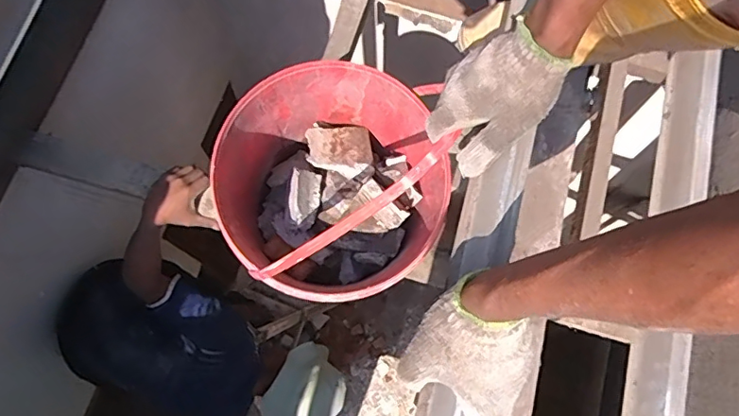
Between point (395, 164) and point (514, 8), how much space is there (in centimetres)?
33.6

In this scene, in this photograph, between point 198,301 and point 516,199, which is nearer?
point 516,199

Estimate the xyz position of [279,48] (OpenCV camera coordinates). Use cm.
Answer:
(-31.7, -55.8, 185.3)

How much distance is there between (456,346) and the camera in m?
0.419

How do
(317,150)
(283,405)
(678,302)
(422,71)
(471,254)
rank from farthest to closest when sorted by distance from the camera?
1. (422,71)
2. (283,405)
3. (317,150)
4. (471,254)
5. (678,302)

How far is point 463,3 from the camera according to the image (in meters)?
1.237

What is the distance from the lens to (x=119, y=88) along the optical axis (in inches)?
58.96

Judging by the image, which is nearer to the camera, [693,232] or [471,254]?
[693,232]

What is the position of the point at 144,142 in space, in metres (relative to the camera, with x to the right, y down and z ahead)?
(-0.746, -0.217, 1.748)

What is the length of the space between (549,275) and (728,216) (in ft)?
0.363

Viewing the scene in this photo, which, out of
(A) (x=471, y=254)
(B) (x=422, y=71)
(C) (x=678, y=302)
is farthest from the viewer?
(B) (x=422, y=71)

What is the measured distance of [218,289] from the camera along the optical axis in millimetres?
2234

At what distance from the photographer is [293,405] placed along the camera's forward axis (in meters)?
1.360

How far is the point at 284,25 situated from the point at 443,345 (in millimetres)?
1591

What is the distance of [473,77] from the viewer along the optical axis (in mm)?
497

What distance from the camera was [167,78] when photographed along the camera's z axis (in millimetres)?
1612

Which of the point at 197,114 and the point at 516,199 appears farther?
the point at 197,114

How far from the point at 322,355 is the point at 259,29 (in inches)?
41.79

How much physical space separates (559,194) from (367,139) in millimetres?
331

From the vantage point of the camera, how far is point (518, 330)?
42.1cm

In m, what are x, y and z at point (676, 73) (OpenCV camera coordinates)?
(0.366, -0.161, 0.631)

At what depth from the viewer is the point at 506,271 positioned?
1.288ft
